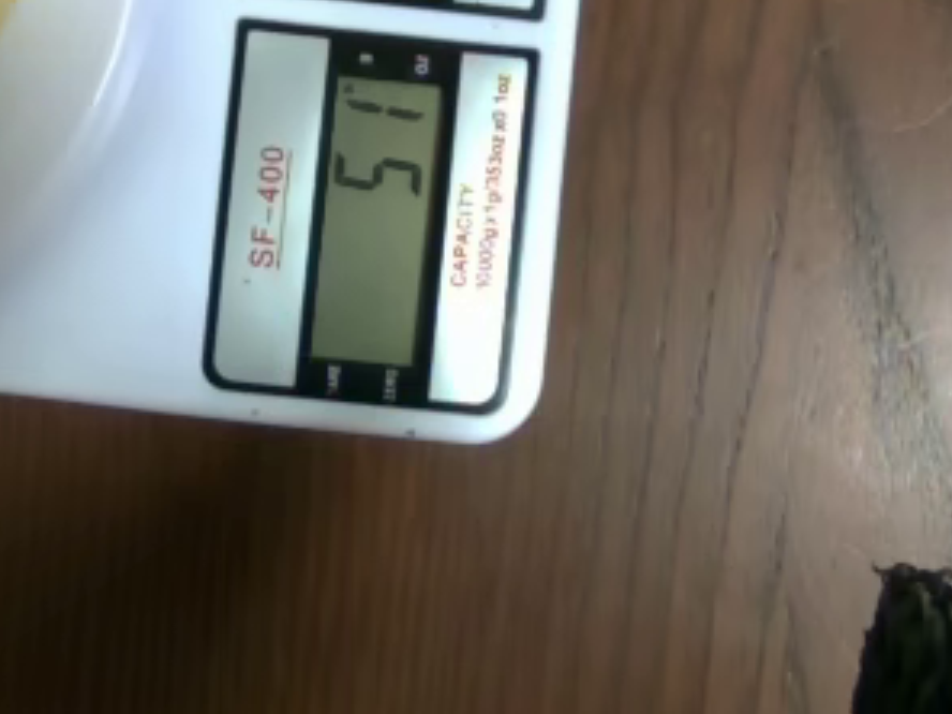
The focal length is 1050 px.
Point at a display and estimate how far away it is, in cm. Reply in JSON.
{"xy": [387, 139], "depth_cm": 19.6}
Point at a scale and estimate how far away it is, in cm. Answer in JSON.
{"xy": [207, 223], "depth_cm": 19.4}
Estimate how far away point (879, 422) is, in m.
0.199
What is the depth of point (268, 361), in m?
0.193
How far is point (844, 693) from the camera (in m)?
0.197
